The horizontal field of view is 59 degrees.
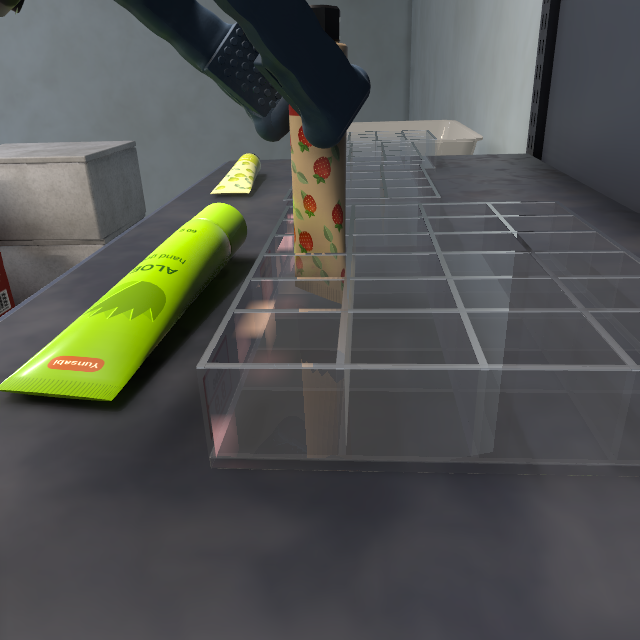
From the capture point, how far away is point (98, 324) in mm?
218

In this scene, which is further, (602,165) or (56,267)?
(56,267)

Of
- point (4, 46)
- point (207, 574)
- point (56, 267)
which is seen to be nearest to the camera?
point (207, 574)

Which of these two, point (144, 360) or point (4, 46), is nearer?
point (144, 360)

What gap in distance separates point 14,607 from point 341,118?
16.7cm

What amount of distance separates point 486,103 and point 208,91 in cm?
251.6

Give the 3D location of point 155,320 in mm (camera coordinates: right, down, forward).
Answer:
(-64, 0, 222)

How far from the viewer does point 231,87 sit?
21.9cm

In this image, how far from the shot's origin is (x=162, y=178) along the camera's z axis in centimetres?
355.7

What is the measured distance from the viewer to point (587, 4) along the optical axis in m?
0.520

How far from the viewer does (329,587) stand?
4.73 inches

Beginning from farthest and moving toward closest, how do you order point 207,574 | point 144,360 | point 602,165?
point 602,165 > point 144,360 > point 207,574

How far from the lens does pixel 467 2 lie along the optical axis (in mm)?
1416

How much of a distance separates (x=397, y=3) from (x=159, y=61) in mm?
1380

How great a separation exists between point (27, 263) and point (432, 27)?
5.717 feet

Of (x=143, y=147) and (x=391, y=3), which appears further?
(x=143, y=147)

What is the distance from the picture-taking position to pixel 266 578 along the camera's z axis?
123 millimetres

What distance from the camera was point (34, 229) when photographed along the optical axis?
78.67 inches

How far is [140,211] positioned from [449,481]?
7.657 feet

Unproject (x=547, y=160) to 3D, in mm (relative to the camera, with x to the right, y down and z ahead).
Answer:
(254, -178, 634)

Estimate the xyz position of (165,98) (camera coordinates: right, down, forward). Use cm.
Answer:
(-91.4, -131.1, 336.1)

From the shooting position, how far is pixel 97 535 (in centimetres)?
13.6

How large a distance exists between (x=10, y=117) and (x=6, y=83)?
0.193 m
